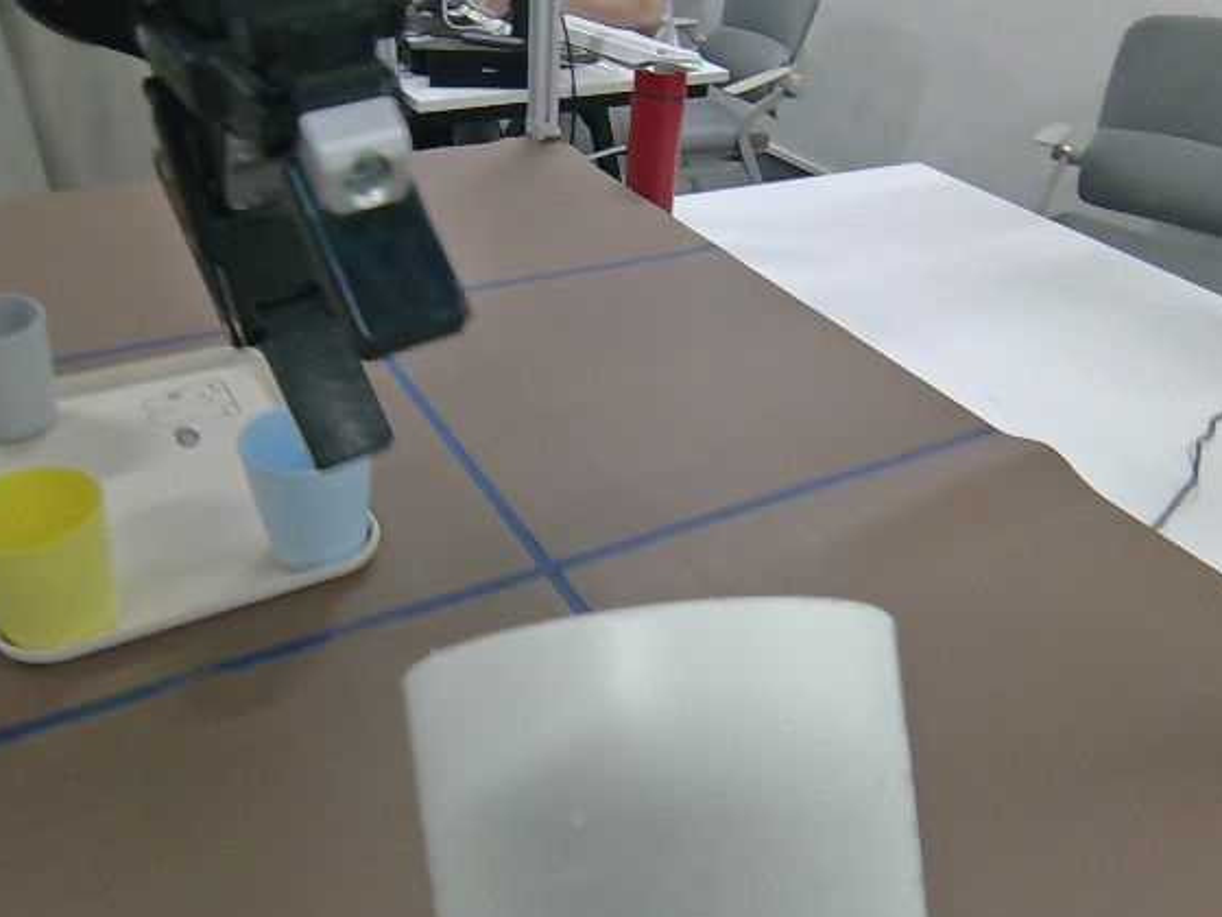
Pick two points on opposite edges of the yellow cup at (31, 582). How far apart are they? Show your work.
True span ≈ 9.6 cm
Opposite edges: (15, 473), (42, 648)
Apparent span = sqrt((42 - 15)^2 + (648 - 473)^2) = 177 px
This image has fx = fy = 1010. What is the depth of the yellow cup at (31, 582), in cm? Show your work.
Distance from the camera = focal length * true span / apparent span = 1010 * 9.6 / 177 = 54.8 cm
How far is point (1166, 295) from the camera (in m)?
1.294
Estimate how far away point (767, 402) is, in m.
0.818
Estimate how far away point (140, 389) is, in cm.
77.8
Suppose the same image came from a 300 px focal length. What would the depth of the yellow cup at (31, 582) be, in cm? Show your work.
Distance from the camera = focal length * true span / apparent span = 300 * 9.6 / 177 = 16.3 cm
